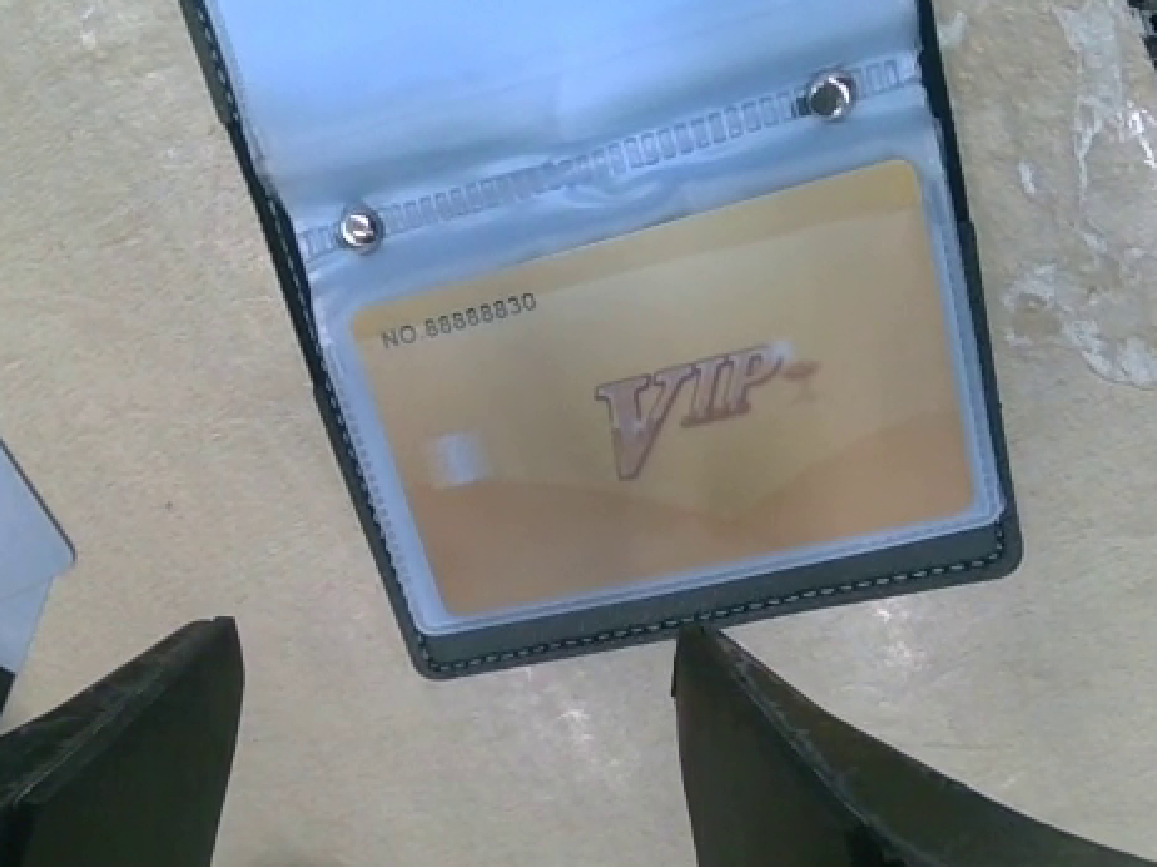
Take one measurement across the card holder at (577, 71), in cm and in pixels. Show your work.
Real span: about 10.3 cm
Edge pixels: (278, 270), (955, 155)
Apparent span = sqrt((955 - 278)^2 + (270 - 155)^2) = 687 px
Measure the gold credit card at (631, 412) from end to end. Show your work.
Real span: about 8.6 cm
Edge pixels: (400, 470), (949, 333)
Apparent span = sqrt((949 - 400)^2 + (470 - 333)^2) = 566 px
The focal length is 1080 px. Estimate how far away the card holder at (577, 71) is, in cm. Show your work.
Depth = focal length * real span / apparent span = 1080 * 10.3 / 687 = 16.2 cm
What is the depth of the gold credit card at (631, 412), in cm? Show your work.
Depth = focal length * real span / apparent span = 1080 * 8.6 / 566 = 16.4 cm
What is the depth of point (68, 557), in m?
0.20
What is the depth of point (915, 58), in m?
0.15
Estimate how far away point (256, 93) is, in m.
0.16
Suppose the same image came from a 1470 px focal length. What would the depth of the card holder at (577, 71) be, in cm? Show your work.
Depth = focal length * real span / apparent span = 1470 * 10.3 / 687 = 22.0 cm
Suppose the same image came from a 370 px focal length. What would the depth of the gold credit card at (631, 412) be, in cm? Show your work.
Depth = focal length * real span / apparent span = 370 * 8.6 / 566 = 5.6 cm
